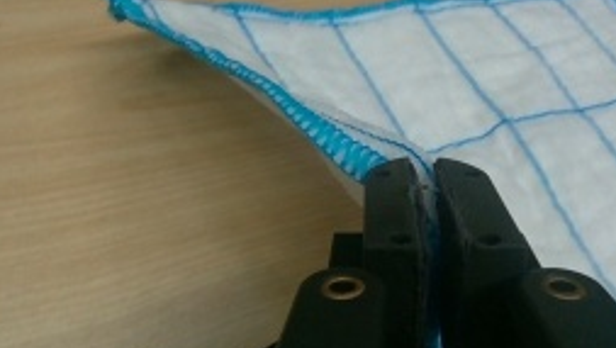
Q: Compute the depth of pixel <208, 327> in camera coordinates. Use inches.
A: 6.1 in
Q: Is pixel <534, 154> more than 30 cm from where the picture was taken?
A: No
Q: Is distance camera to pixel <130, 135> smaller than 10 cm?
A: No
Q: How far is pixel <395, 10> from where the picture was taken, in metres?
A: 0.260 m
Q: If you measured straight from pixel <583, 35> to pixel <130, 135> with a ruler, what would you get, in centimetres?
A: 23.0 cm
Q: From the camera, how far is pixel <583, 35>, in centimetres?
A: 26.9 cm
